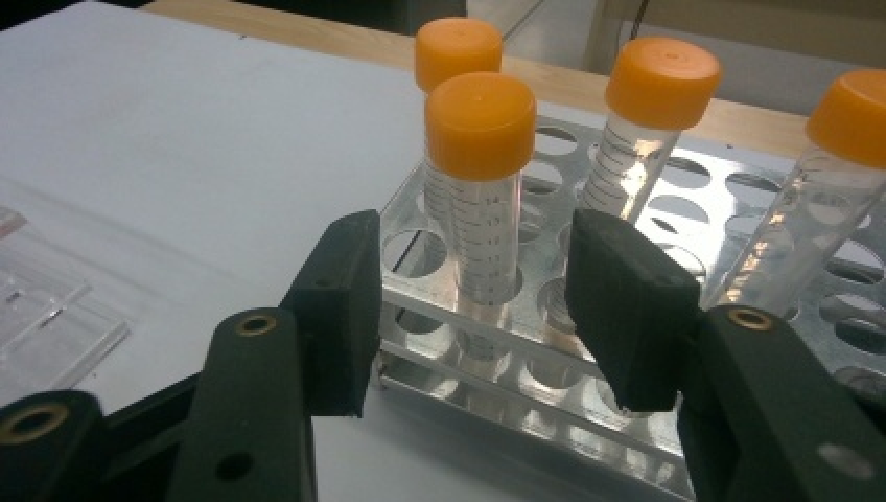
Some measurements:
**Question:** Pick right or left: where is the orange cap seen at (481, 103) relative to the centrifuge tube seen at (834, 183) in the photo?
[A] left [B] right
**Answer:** A

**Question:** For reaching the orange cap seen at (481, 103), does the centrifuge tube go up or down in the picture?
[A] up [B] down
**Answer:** A

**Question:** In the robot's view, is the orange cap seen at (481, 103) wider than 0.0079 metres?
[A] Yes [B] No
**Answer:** A

